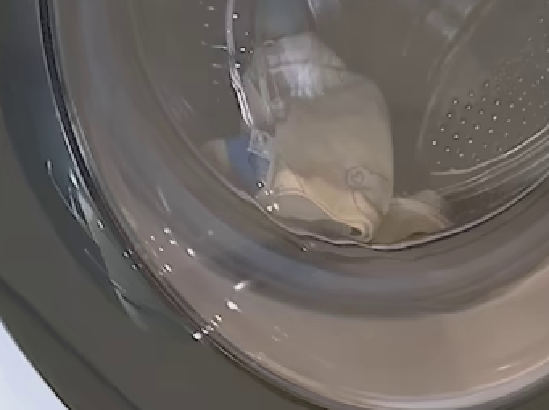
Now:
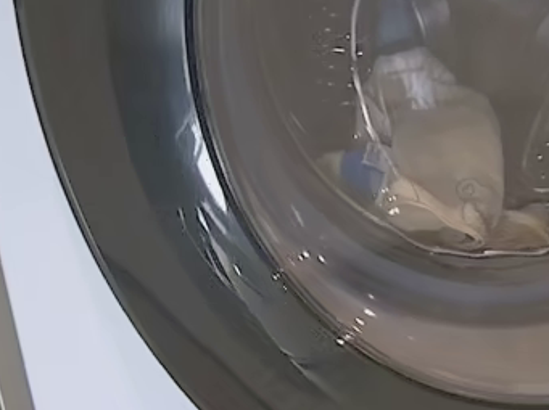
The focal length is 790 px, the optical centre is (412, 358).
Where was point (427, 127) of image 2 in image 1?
[314, 115]
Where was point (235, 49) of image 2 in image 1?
[109, 34]
